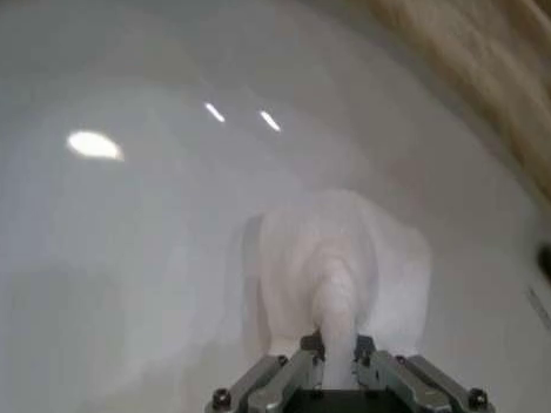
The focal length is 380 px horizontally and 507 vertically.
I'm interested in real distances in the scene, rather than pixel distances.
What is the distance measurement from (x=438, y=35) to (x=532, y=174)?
8.5 centimetres

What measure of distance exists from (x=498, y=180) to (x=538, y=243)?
0.121 feet

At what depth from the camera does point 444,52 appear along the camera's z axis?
227 millimetres

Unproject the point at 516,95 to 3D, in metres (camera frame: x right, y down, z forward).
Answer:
(0.146, -0.051, 0.216)

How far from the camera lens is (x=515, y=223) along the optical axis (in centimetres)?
22.0

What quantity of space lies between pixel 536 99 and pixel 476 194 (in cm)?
5.5

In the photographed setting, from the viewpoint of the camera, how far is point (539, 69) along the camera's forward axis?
23.3 cm

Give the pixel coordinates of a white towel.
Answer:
[343,258]

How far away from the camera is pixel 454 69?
22.6 cm

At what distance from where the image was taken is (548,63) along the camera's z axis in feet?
0.796

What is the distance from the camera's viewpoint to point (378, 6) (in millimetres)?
238

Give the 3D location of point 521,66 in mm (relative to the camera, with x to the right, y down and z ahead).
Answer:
(158, -68, 228)

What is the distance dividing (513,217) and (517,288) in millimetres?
34

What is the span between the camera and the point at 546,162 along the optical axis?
0.670 ft

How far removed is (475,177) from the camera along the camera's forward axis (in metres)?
0.233
